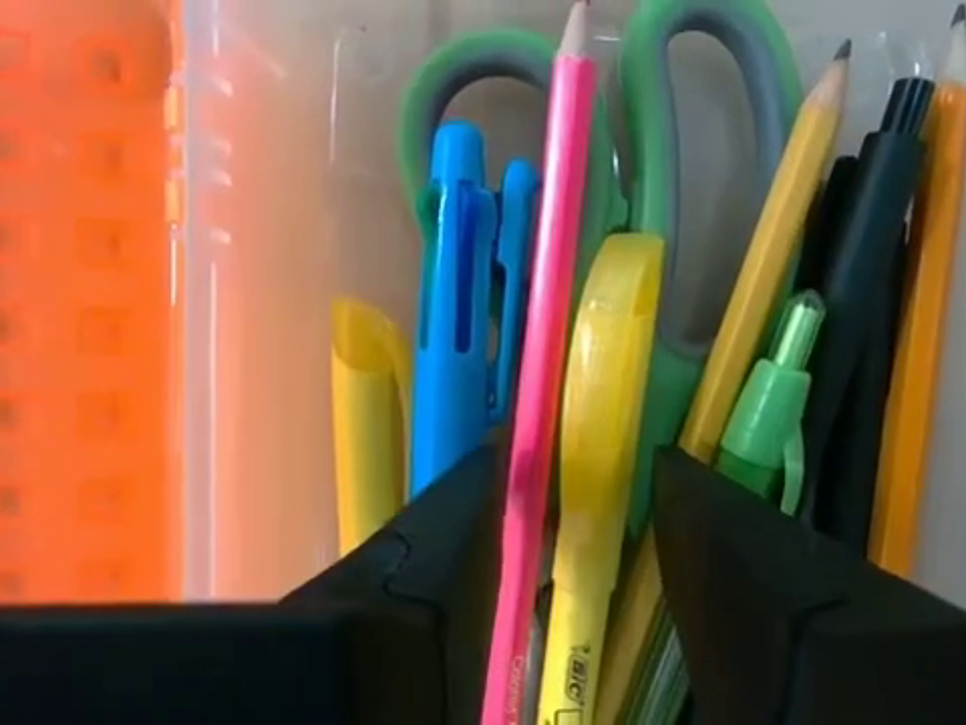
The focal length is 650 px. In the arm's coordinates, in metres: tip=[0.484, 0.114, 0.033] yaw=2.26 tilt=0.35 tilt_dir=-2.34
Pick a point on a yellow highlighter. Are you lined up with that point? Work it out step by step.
Yellow highlighter: at (606, 383)
Where the gripper would land: (587, 482)
Offset right in the picture ≈ 0.002 m
Offset up in the picture ≈ 0.017 m
Picture right, in the arm's axes = (cos(yaw), sin(yaw)) = (cos(2.26), sin(2.26)) = (-0.636, 0.772)
Picture up, in the arm's axes = (-sin(yaw), cos(yaw)) = (-0.772, -0.636)
Move = offset right × picture right + offset up × picture up = 0.002 × (-0.636, 0.772) + 0.017 × (-0.772, -0.636) = (-0.014, -0.009) m
Goal = tip + move = (0.484, 0.114) + (-0.014, -0.009) = (0.470, 0.105) m
Length of the move = √((-0.014)² + (-0.009)²) = 0.017 m
Lined up (within 0.02 m)? 0.017 < 0.02, so yes
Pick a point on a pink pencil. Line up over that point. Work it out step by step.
Pink pencil: at (544, 345)
Where the gripper would land: (587, 482)
Offset right in the picture ≈ -0.007 m
Offset up in the picture ≈ 0.023 m
Picture right, in the arm's axes = (cos(yaw), sin(yaw)) = (cos(2.26), sin(2.26)) = (-0.636, 0.772)
Picture up, in the arm's axes = (-sin(yaw), cos(yaw)) = (-0.772, -0.636)
Move = offset right × picture right + offset up × picture up = -0.007 × (-0.636, 0.772) + 0.023 × (-0.772, -0.636) = (-0.013, -0.020) m
Goal = tip + move = (0.484, 0.114) + (-0.013, -0.020) = (0.471, 0.094) m
Length of the move = √((-0.013)² + (-0.020)²) = 0.024 m
Lined up before moving (within 0.02 m)? 0.024 ≥ 0.02, so no
